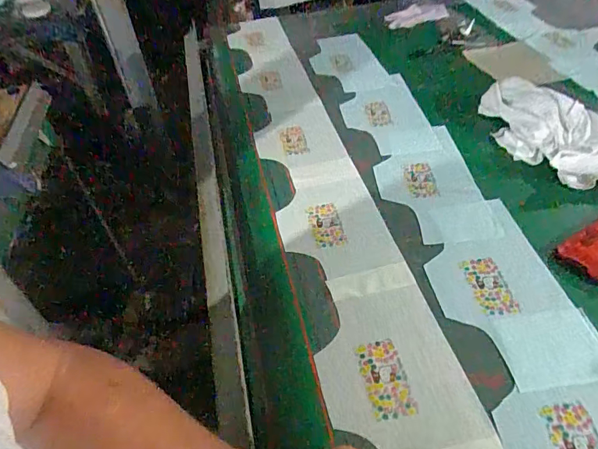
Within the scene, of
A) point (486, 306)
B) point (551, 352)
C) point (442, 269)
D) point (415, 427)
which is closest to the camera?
point (415, 427)

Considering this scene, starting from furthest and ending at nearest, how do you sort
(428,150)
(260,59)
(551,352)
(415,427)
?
(260,59) > (428,150) > (551,352) > (415,427)

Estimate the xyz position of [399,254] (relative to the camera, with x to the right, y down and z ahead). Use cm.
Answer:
(15.4, 4.7, 66.7)

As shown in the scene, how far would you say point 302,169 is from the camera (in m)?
0.85

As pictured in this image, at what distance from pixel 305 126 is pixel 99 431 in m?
0.73

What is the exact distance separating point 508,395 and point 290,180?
0.52 meters

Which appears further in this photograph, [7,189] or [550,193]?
[7,189]

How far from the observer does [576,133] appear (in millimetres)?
813

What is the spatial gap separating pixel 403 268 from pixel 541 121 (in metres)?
0.45

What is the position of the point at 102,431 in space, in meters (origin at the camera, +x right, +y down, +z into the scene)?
(-0.167, 0.176, 0.370)

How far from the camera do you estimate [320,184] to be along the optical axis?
0.82m

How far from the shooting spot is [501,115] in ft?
2.87

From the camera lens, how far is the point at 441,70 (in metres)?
1.36

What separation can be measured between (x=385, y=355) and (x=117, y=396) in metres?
0.31

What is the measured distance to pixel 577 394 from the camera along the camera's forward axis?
48.2 centimetres

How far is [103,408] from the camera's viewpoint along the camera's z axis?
38.0 cm

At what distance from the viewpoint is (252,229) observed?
75.7 centimetres

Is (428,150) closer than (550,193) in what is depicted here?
No

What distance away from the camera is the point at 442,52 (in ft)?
4.42

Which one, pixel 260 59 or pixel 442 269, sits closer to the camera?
pixel 442 269

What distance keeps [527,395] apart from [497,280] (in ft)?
0.57

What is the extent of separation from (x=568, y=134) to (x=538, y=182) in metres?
0.11

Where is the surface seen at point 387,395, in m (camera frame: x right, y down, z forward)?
(0.103, 0.200, 0.500)
